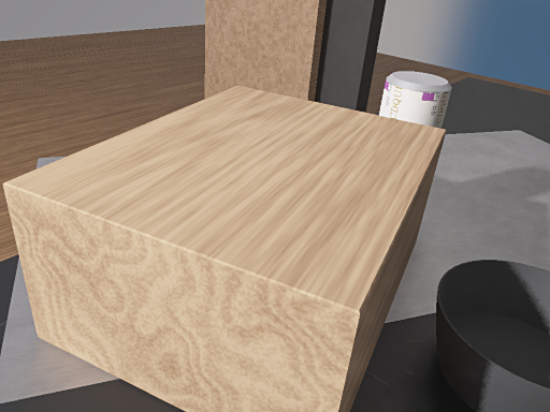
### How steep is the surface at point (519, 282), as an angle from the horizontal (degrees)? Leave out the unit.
78

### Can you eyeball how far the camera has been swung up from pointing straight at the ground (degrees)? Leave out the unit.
61

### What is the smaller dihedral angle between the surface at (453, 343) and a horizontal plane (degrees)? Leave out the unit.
79

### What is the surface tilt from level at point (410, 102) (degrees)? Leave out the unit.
90

